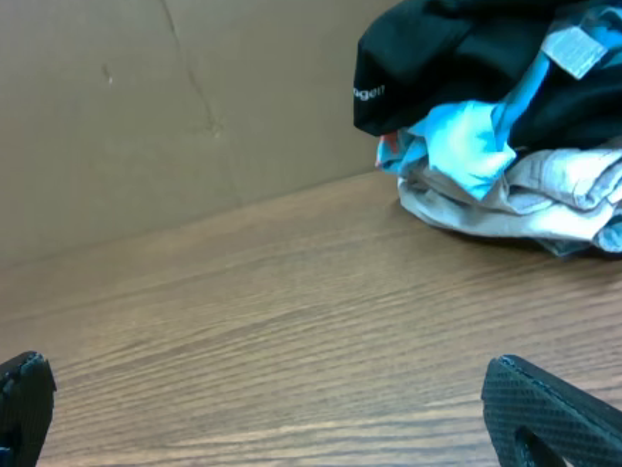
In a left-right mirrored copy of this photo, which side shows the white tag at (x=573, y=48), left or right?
left
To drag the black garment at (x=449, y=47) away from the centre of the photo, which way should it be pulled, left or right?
right
